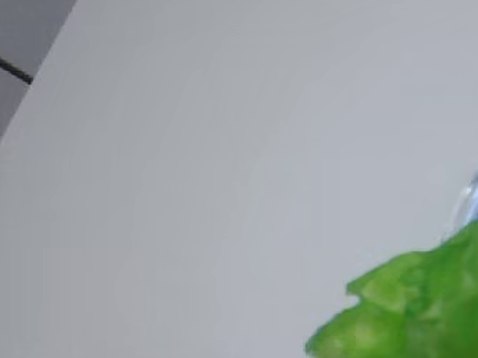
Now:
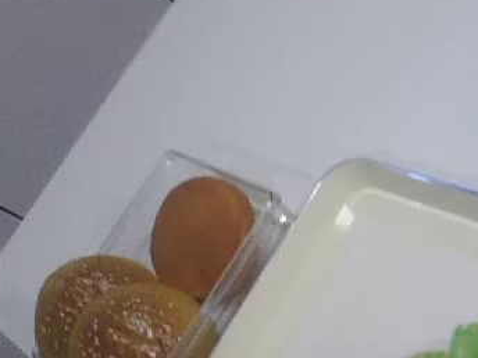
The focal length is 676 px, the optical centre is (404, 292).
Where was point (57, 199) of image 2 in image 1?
out of view
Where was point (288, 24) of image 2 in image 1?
[101, 199]
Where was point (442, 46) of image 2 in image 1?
[268, 249]
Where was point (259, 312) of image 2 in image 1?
out of view
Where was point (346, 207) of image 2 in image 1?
out of view
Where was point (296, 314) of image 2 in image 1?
out of view
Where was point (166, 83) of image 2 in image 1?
out of view
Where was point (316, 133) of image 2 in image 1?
out of view
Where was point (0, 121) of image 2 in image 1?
out of view
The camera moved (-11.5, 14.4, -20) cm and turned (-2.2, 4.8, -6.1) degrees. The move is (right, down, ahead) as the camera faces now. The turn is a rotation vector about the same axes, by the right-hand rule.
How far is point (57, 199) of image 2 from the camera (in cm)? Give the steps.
Match in image 1: out of view, so can't triangulate
Estimated depth ≈ 67.4 cm
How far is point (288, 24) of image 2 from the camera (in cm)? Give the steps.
Match in image 1: (101, 199)
Lens distortion: small
With the camera's turn undone = (101, 199) rotated by (2.2, -4.8, 6.1) degrees = (42, 131)
Disparity in x = 42 − 288 = -246 px
Pixels from centre = 42 − 404 = -362 px
Depth = (focal length × move right − pixels from centre × move ahead) ÷ disparity = (676 × (-11.5) − (-362) × (-20)) ÷ (-246) = (-7774 − 7240) ÷ (-246) = -15014 ÷ (-246) = 61.0 cm
